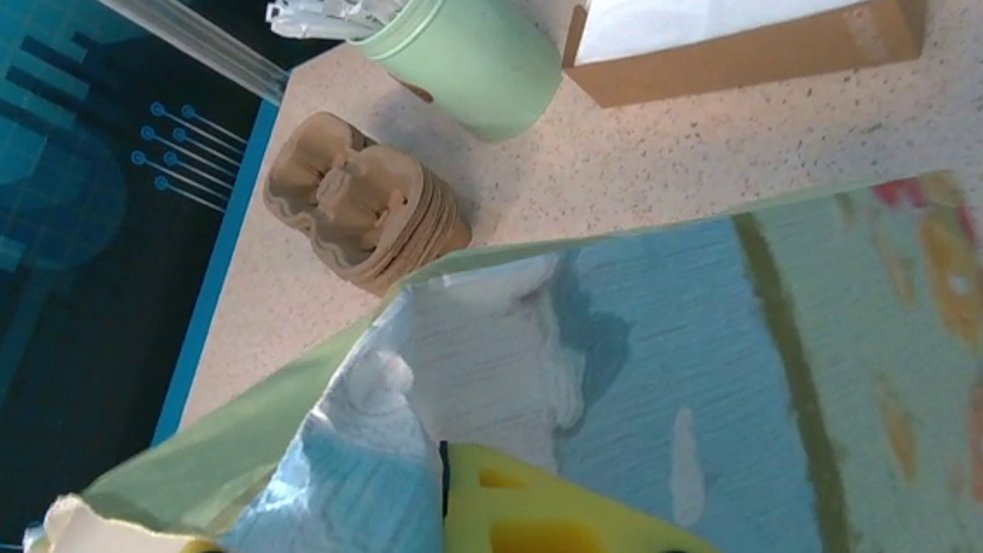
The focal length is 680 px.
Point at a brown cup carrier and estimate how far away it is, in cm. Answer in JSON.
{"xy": [320, 201], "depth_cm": 57.3}
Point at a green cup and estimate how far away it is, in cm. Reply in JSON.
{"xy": [467, 50], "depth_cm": 50.7}
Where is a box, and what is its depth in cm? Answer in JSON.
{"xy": [881, 30], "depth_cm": 35.6}
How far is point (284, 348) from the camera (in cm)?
69.6
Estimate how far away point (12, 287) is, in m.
0.754
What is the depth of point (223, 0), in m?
0.883
